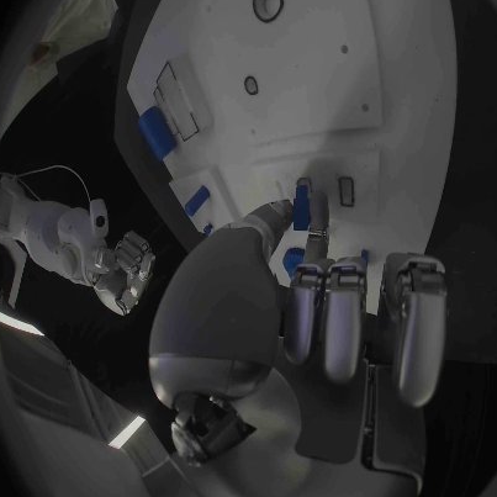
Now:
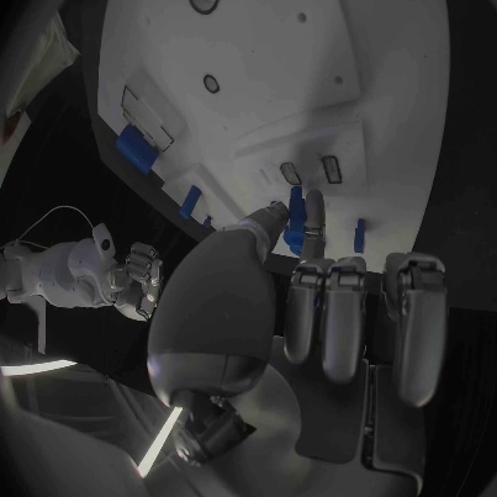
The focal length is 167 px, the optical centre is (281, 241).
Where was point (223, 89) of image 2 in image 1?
[261, 93]
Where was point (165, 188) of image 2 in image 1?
[172, 184]
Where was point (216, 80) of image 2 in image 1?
[257, 83]
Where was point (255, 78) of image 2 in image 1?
[294, 90]
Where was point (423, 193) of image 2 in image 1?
[426, 226]
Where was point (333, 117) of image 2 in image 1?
[354, 143]
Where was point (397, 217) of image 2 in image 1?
[399, 251]
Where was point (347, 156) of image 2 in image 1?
[362, 179]
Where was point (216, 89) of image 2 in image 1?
[254, 91]
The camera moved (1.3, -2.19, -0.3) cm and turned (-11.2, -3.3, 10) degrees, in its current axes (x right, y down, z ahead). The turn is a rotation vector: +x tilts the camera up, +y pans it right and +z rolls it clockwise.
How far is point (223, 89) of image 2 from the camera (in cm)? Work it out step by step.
In image 1: (261, 93)
Lens distortion: too large to triangulate
Depth by eye: about 9.1 cm
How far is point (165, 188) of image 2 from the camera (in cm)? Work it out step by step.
In image 1: (172, 184)
Lens distortion: too large to triangulate
Depth by eye: about 25.3 cm
